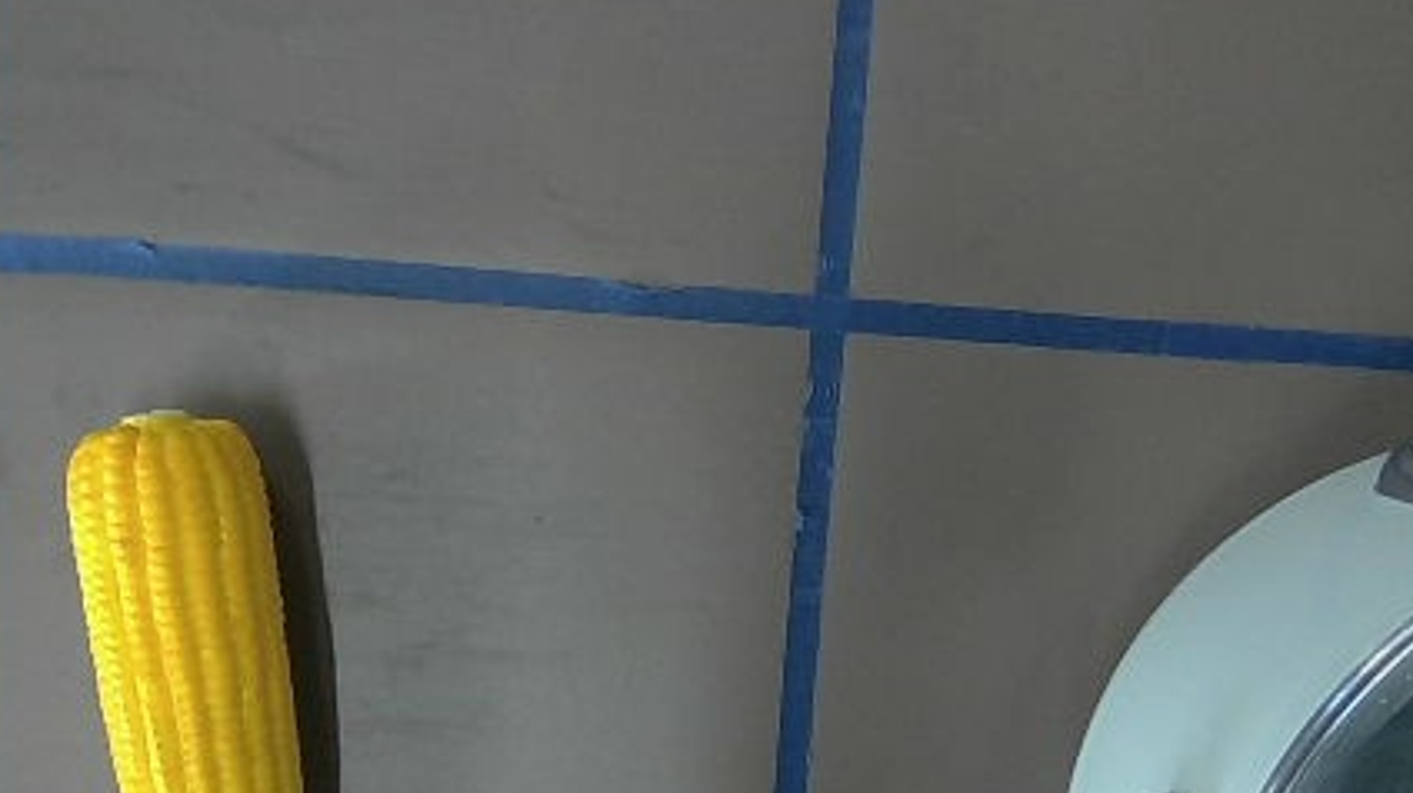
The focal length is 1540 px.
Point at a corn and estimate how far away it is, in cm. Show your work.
Pixel: (164, 494)
Opposite edges: (113, 750), (291, 725)
Apparent span = √((291 − 113)² + (750 − 725)²) = 180 px
True span ≈ 4.6 cm
Depth = focal length × true span / apparent span = 1540 × 4.6 / 180 = 39.4 cm
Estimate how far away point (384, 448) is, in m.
0.440
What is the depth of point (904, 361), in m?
0.443
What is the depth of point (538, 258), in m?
0.433
